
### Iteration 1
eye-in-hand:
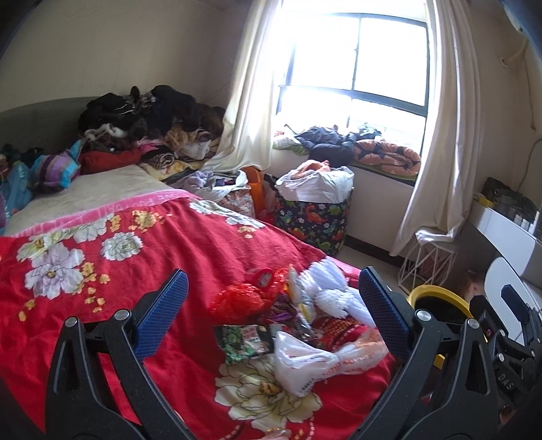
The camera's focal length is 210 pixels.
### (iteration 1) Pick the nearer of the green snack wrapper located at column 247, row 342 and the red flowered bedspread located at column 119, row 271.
the green snack wrapper

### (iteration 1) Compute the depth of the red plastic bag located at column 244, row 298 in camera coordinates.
Depth: 24.5 centimetres.


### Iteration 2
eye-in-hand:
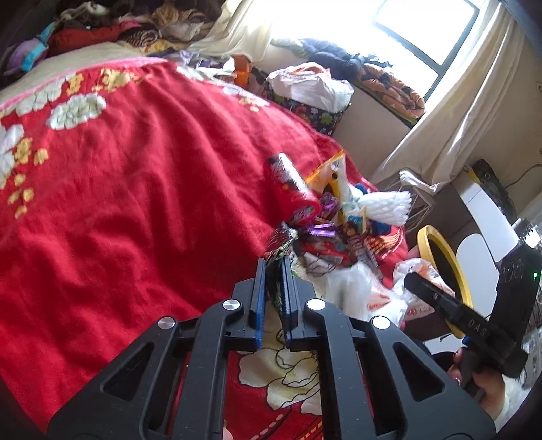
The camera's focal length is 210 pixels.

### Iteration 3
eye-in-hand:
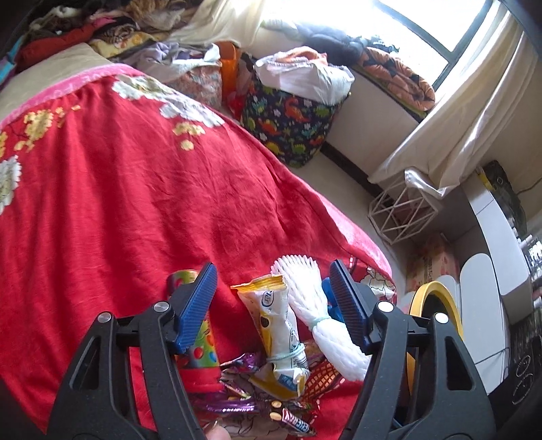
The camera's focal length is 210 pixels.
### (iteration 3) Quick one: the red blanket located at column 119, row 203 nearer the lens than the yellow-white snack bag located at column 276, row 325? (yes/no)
No.

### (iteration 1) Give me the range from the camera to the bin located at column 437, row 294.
Its depth is about 36.3 centimetres.

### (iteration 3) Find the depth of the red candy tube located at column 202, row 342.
Roughly 10.9 centimetres.

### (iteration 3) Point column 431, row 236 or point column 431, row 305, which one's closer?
Point column 431, row 305 is closest.

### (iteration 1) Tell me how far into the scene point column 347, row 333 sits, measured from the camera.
About 27.2 centimetres.

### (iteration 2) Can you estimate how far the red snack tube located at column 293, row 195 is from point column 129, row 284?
Straight line: 14.8 centimetres.

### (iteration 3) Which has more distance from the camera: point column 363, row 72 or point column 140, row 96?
I'd go with point column 363, row 72.

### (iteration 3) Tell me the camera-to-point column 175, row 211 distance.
It's 18.4 centimetres away.

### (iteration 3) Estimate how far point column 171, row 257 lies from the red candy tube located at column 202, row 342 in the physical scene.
The distance is about 8.1 centimetres.

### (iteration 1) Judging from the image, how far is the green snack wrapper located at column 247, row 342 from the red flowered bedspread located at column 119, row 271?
About 27.5 centimetres.

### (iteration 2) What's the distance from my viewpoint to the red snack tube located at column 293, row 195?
The camera is 18.5 centimetres from the red snack tube located at column 293, row 195.

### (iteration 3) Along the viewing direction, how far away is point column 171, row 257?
About 16.3 centimetres from the camera.

